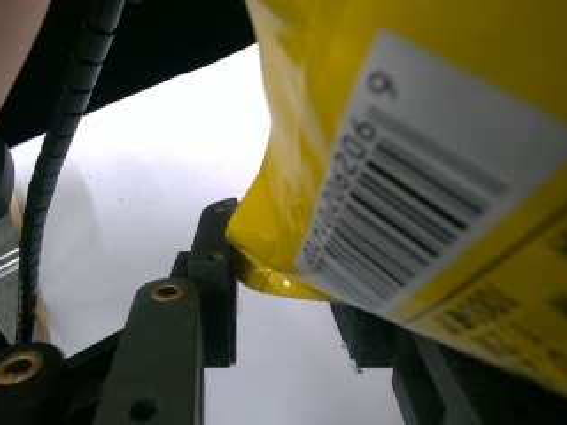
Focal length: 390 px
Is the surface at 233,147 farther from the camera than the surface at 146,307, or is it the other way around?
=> The surface at 233,147 is deeper.
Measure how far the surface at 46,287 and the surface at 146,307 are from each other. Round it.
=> It comes to 22 cm.
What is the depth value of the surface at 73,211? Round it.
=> Approximately 28 cm.
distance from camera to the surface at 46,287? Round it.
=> Maybe 24 cm.
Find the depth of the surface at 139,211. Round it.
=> It's roughly 27 cm from the lens.
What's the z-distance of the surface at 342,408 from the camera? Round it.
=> About 18 cm.
